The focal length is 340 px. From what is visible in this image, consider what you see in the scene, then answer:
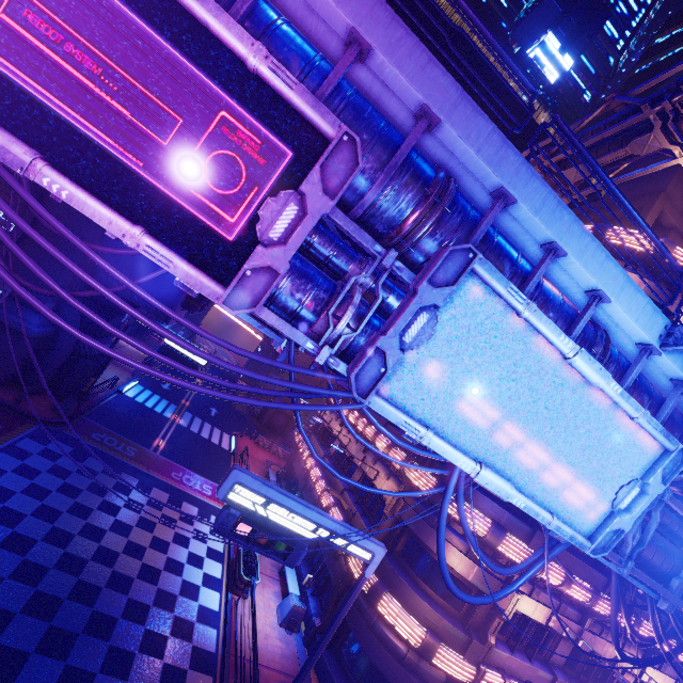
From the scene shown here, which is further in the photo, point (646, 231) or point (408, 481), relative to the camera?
point (408, 481)

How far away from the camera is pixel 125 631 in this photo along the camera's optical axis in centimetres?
1130

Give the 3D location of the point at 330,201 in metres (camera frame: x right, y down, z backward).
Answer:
(-0.16, -2.00, -4.87)

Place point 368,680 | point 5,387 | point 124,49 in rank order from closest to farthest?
point 124,49 → point 368,680 → point 5,387

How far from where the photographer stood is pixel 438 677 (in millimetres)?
13164

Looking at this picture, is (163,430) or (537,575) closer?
(537,575)

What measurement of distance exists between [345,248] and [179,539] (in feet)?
55.8

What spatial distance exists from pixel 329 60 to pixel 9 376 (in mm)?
23047

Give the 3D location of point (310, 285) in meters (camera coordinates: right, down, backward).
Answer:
(-0.58, -1.04, -6.32)

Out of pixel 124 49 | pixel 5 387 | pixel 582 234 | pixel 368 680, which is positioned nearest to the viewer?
pixel 124 49

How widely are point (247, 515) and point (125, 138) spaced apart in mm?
8519

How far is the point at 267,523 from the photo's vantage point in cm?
915

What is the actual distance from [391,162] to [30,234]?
5705 mm

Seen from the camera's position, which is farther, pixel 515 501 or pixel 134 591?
pixel 134 591

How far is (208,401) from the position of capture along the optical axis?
4012 centimetres

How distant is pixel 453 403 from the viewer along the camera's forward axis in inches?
243

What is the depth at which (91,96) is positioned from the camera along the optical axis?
14.0ft

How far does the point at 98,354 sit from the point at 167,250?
23.8 metres

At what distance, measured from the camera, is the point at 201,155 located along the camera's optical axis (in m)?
4.61

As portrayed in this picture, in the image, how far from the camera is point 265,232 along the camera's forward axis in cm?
495

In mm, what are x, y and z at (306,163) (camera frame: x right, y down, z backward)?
(-494, -2532, -4867)

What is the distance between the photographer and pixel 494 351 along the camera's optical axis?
20.0 ft

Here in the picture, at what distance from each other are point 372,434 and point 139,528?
1222cm
